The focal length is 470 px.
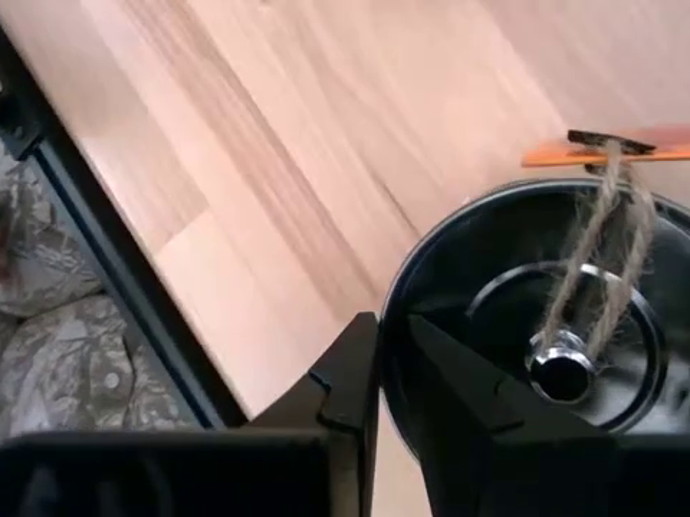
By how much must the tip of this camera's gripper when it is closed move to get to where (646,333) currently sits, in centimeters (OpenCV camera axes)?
(6.2, 0.1, 0.5)

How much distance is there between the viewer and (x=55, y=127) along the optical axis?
0.23 meters

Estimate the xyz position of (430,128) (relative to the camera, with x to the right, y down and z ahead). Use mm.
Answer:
(32, -48, 173)

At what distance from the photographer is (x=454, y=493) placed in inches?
2.95

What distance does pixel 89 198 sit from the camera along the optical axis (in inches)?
8.92

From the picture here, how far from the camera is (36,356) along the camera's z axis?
0.60 metres

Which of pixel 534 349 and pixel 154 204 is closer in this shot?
pixel 534 349

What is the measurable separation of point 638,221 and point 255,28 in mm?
157

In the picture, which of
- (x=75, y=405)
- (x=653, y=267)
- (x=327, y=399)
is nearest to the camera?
(x=327, y=399)

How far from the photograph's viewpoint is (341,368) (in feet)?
0.25

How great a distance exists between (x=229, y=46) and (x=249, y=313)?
114mm

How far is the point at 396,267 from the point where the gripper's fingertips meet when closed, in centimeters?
7.9

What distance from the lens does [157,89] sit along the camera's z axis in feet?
0.68

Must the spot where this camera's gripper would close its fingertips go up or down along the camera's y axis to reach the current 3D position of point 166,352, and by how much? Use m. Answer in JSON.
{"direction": "down", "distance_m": 0.028}

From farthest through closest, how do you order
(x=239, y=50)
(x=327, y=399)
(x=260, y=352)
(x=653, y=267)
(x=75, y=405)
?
(x=75, y=405) → (x=260, y=352) → (x=239, y=50) → (x=653, y=267) → (x=327, y=399)

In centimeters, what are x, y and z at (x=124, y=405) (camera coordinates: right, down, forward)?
(-25.4, 17.0, 54.0)

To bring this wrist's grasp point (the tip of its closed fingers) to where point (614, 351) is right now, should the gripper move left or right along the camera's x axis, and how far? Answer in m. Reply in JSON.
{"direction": "right", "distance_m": 0.056}

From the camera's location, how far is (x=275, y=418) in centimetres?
6.1

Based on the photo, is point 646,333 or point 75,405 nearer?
point 646,333

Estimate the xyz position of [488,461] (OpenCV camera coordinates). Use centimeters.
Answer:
(1.9, 2.7, 6.1)

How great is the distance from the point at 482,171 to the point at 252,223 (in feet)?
0.32

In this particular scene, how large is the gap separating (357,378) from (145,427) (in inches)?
21.35

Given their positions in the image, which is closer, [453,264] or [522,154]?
[453,264]

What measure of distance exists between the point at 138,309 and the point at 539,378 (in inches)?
7.24

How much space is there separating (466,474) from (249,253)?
153mm

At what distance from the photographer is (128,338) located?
1.886 feet

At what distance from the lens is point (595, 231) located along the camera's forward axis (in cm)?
11.1
